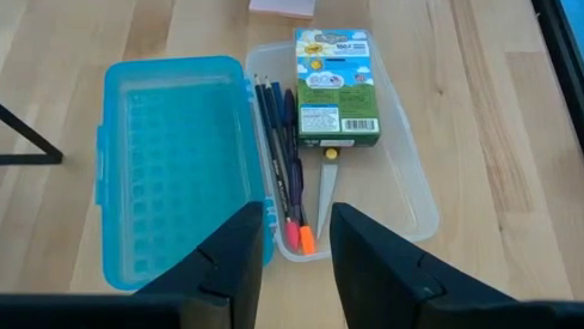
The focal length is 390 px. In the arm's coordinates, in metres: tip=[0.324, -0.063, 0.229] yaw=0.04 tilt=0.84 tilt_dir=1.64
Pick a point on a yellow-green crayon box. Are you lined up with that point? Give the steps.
Yellow-green crayon box: pixel (337, 90)
Where the gripper would land if it went straight down: (284, 315)
Error right in the picture ~ 0.053 m
Error up in the picture ~ 0.188 m
Picture right, in the arm's axes = (cos(yaw), sin(yaw)) = (cos(0.04), sin(0.04)) = (0.999, 0.040)
Picture up, in the arm's axes = (-sin(yaw), cos(yaw)) = (-0.040, 0.999)
Move = error right * picture right + error up * picture up = 0.053 * (0.999, 0.040) + 0.188 * (-0.040, 0.999) = (0.045, 0.190) m
New position = tip + move = (0.324, -0.063) + (0.045, 0.190) = (0.369, 0.127) m
Length of the move = sqrt(0.045**2 + 0.190**2) = 0.195 m
Lined up (within 0.02 m)? 0.195 >= 0.02, so no
